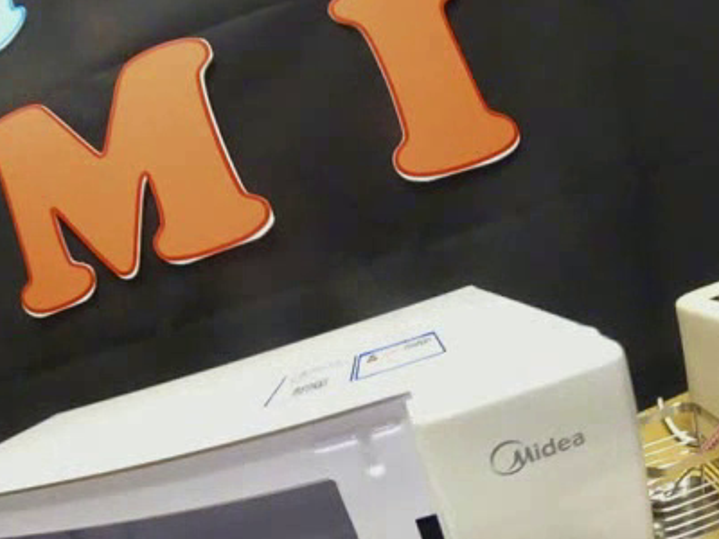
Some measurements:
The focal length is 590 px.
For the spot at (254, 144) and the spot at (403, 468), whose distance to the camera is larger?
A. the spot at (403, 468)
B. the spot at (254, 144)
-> B
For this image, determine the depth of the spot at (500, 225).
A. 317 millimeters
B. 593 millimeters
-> B
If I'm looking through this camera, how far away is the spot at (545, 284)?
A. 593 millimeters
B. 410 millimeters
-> A
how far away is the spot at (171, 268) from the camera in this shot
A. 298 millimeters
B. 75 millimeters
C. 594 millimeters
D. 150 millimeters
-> C
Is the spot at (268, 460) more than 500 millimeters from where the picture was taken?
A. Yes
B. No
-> B
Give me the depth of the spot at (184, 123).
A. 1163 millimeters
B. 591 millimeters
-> B
